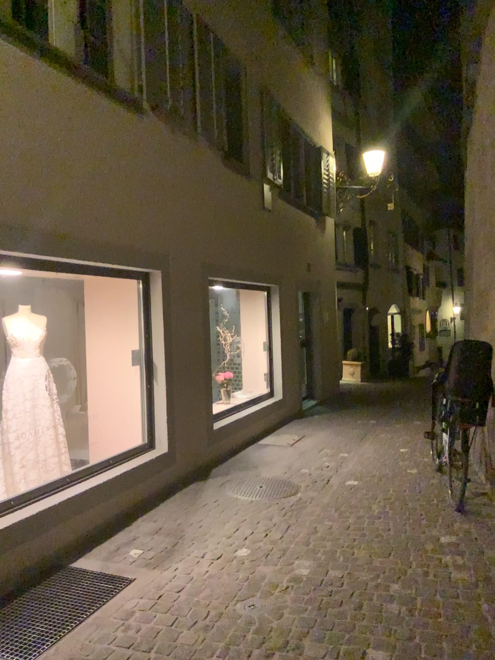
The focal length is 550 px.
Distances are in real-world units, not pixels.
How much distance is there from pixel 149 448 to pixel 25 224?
2335 mm

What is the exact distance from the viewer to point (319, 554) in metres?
3.58

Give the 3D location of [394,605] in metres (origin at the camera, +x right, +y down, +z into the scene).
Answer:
(0.78, 1.50, 2.91)

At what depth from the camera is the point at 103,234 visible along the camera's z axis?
4.32 m

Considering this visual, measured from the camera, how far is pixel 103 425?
4.65 meters

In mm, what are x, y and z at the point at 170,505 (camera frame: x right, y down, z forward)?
(-639, 1529, 4602)

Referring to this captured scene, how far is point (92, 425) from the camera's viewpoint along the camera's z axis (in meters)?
4.57

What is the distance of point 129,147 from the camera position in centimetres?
469

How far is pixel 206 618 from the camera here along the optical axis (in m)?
2.91

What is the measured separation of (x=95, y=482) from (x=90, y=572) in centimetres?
82

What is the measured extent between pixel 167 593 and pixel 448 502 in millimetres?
2260

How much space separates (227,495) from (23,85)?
3.56 meters

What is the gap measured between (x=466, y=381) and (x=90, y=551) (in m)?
2.98

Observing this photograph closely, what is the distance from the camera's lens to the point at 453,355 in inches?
165

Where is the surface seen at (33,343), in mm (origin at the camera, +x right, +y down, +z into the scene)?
(-1815, 171, 4684)

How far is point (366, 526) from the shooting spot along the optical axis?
3.99 metres

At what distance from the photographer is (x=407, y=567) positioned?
10.9ft

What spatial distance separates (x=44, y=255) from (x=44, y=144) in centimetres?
75
